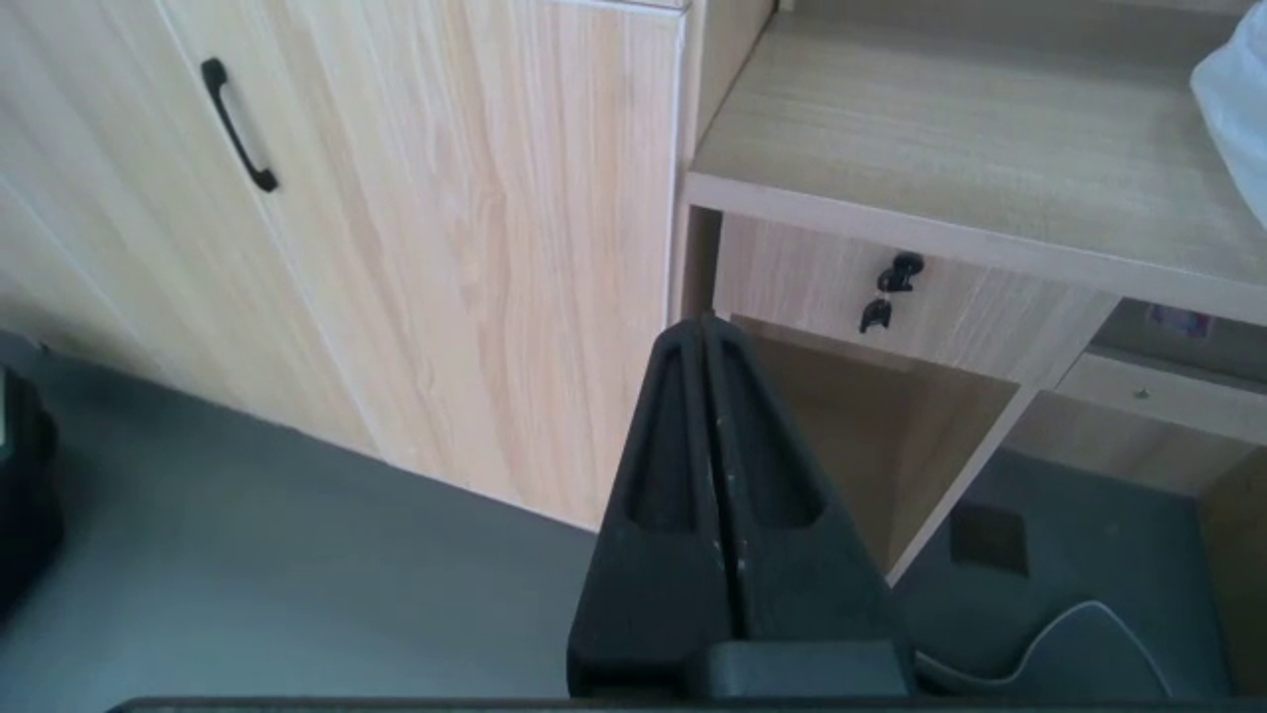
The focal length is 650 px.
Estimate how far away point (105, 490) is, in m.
1.05
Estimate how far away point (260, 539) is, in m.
1.00
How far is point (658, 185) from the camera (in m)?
0.51
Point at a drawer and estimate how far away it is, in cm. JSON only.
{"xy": [996, 323], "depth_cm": 52.2}
